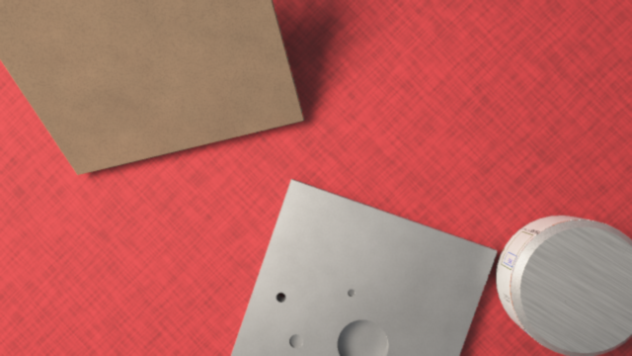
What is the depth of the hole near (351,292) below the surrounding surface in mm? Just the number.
4
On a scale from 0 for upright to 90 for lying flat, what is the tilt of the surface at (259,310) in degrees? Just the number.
90
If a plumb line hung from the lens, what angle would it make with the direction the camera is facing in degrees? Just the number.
3
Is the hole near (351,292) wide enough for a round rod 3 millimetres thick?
Yes
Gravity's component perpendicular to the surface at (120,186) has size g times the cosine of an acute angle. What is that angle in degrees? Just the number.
0
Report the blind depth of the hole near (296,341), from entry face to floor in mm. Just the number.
4
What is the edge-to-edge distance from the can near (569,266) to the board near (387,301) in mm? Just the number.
6
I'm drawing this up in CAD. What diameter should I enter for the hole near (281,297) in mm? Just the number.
7
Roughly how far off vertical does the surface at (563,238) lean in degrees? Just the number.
90
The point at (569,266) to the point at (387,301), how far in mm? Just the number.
114
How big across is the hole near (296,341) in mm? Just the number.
10
